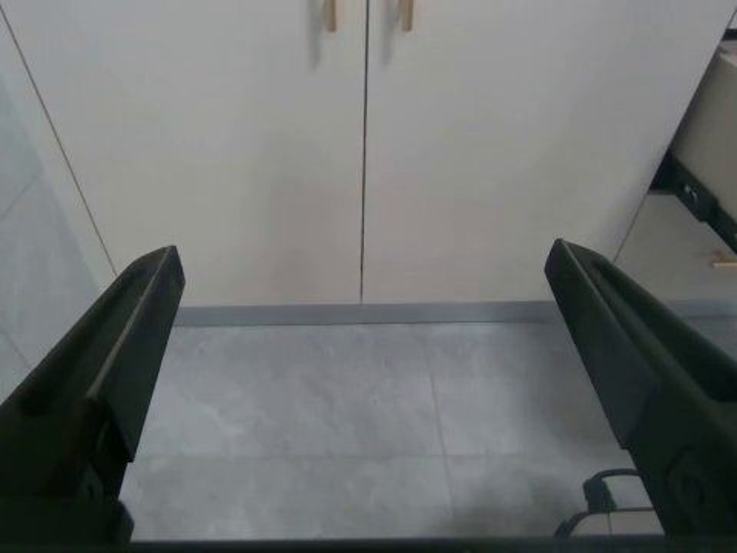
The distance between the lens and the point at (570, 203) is 73.4 cm.
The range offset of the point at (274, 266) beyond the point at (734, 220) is 17.3 cm.
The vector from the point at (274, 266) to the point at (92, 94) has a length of 33.9 cm.
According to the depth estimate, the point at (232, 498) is 69.9 cm from the camera.
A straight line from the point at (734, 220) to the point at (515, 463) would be 43.2 cm long.
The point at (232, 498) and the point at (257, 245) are 37.1 cm apart.
